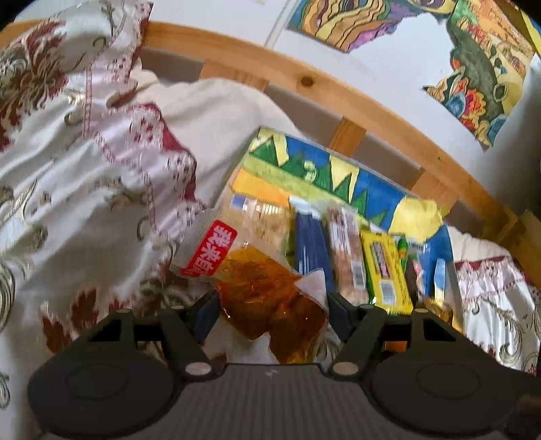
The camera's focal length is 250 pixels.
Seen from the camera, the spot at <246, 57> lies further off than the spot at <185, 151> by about 72 mm.
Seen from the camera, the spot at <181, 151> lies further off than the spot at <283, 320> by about 118 mm.
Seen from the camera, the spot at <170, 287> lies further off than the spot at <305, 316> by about 66 mm.
